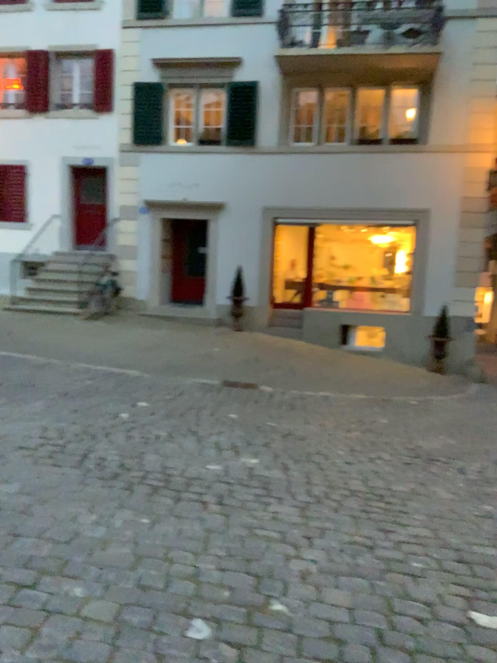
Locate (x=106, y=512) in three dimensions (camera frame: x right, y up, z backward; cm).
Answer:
(-75, -99, -291)

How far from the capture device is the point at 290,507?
330 cm

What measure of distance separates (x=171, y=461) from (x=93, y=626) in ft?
6.26

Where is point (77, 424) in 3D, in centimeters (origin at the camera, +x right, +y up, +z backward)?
(-138, -81, -448)

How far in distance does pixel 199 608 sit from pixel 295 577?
514mm

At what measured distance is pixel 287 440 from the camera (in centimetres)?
478

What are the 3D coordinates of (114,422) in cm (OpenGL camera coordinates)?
(-114, -83, -470)

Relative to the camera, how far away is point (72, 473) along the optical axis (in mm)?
3410

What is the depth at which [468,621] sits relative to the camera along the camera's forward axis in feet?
7.64

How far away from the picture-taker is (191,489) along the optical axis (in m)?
3.40

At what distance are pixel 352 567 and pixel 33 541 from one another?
150cm

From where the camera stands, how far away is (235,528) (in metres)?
2.92

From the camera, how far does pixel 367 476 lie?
405cm

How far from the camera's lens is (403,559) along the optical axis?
9.20ft

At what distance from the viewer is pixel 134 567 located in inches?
95.0
